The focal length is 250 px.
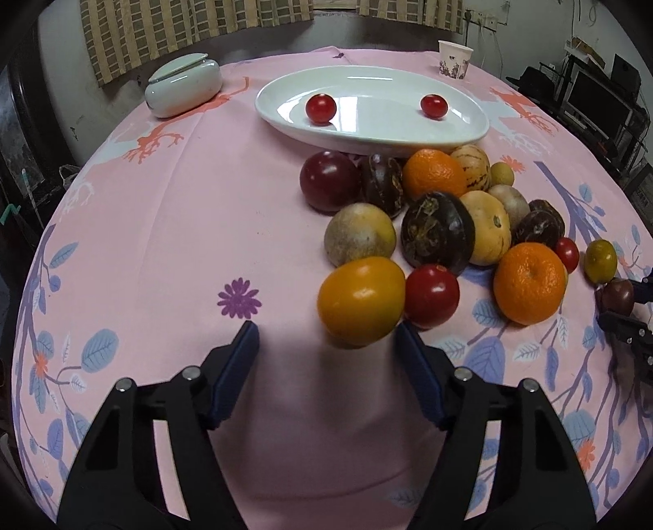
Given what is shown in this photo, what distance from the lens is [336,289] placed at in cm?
10.2

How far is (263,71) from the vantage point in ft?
1.190

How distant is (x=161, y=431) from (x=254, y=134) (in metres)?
0.261

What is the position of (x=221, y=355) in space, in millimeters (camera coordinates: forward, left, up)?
(86, 40, -37)

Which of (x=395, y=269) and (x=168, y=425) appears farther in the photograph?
(x=395, y=269)

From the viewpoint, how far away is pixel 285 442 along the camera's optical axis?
9.1 cm

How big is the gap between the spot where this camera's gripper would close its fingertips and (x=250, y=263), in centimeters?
5.8

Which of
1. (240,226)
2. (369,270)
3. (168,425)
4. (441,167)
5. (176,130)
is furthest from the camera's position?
(176,130)

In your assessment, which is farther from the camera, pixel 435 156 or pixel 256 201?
pixel 256 201

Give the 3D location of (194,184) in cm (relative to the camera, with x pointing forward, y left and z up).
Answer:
(18.8, 11.4, 6.5)

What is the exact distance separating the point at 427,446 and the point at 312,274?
0.112 metres

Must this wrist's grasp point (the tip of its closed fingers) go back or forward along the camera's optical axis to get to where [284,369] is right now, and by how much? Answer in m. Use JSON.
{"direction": "back", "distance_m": 0.018}

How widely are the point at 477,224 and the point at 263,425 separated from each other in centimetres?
15.2

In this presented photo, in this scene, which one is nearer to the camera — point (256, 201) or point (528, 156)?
point (256, 201)

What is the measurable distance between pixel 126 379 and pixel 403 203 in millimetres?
171

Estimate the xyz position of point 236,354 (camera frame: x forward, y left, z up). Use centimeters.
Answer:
(8.9, 3.5, -3.7)

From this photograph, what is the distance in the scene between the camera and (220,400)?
66 mm

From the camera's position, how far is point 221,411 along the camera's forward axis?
0.212 feet

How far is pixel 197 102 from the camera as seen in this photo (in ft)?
0.989

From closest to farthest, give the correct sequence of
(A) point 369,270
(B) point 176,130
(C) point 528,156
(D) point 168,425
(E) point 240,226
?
(D) point 168,425
(A) point 369,270
(E) point 240,226
(C) point 528,156
(B) point 176,130

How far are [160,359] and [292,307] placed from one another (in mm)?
84

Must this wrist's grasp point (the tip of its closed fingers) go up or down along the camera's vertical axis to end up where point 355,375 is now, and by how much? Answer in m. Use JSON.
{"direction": "down", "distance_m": 0.021}

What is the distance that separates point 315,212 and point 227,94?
0.319 meters

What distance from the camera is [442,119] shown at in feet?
0.787

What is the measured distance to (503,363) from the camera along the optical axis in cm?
10.4

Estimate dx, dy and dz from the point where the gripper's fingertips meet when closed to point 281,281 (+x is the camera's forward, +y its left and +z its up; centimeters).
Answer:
(1.0, 2.5, 2.2)

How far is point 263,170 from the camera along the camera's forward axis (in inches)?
7.65
